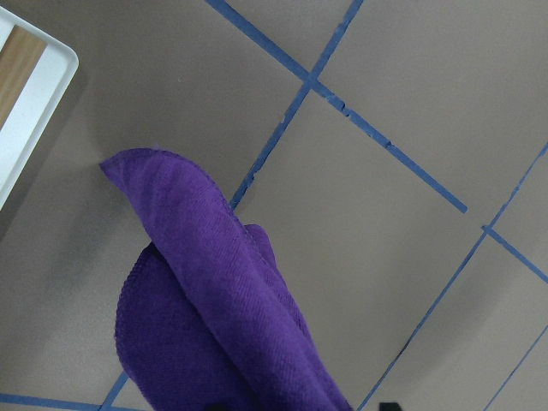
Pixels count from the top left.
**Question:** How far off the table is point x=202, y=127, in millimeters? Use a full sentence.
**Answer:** Point x=202, y=127 is 0 millimeters above the table.

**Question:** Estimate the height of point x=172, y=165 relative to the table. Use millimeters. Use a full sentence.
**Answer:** Relative to the table, the height of point x=172, y=165 is 133 millimeters.

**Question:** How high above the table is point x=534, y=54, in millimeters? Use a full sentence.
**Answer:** Measured up from the table, point x=534, y=54 is at 0 millimeters.

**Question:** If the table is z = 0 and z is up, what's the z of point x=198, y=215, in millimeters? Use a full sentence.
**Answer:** Relative to the table, the height of point x=198, y=215 is 159 millimeters.

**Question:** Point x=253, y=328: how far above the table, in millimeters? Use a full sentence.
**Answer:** Point x=253, y=328 is 211 millimeters above the table.

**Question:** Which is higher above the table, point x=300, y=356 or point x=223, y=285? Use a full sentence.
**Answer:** The one that's higher is point x=300, y=356.

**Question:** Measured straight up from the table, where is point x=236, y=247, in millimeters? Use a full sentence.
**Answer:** Measured up from the table, point x=236, y=247 is at 171 millimeters.

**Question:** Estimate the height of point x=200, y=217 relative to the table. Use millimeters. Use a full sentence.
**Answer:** Relative to the table, the height of point x=200, y=217 is 159 millimeters.

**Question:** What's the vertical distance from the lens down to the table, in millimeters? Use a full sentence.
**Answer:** The camera is 346 millimeters above the table.

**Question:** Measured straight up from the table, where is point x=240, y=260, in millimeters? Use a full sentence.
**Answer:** Relative to the table, the height of point x=240, y=260 is 178 millimeters.

